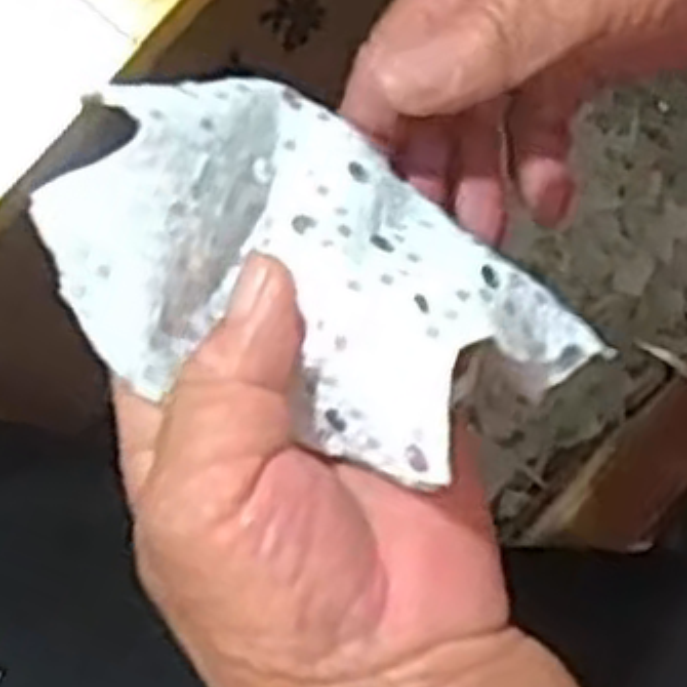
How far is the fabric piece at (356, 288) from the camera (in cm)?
31.0
